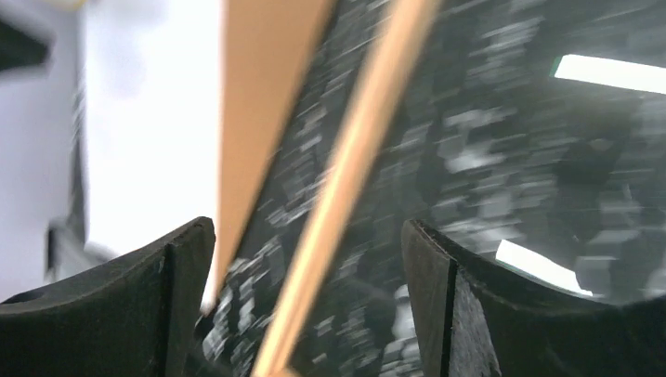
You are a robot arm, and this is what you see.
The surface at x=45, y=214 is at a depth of 67 centimetres.
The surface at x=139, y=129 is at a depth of 50 centimetres.
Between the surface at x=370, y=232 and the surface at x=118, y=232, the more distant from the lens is the surface at x=118, y=232.
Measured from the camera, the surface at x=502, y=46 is 26 centimetres away.
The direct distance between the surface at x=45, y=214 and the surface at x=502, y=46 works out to 74 centimetres.
